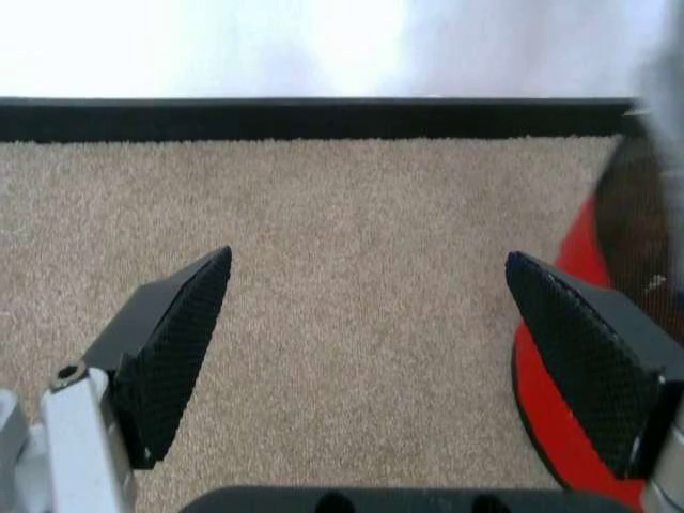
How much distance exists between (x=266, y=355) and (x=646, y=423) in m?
0.31

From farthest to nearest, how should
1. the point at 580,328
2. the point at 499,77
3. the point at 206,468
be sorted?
1. the point at 499,77
2. the point at 206,468
3. the point at 580,328

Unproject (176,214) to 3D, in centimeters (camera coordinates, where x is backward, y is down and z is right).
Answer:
(-41.9, -4.2, -19.8)

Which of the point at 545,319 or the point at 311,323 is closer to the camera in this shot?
the point at 545,319

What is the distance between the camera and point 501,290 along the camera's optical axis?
1.328 ft

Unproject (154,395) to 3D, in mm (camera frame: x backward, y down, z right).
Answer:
(-79, 23, -42)

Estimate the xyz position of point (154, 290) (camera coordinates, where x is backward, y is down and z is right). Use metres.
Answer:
(-0.094, 0.006, -0.051)

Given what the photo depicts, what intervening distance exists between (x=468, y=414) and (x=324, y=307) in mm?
166

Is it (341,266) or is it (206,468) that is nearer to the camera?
(206,468)

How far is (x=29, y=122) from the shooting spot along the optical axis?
1.434ft

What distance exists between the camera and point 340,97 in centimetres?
46.3

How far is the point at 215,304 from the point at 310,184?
1.163 feet

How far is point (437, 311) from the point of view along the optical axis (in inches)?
15.24

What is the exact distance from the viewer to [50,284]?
14.27 inches

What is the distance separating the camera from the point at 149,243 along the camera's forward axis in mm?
396

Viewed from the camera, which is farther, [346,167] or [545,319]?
[346,167]

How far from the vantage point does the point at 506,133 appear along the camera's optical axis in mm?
520

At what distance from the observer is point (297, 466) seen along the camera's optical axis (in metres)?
0.30

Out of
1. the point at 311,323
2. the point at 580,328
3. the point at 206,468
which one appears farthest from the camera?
the point at 311,323

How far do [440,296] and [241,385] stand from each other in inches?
8.97

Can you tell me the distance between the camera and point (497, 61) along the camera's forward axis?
1.484 feet

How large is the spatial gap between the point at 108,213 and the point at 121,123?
0.327 feet

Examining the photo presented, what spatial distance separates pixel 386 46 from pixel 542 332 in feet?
1.27
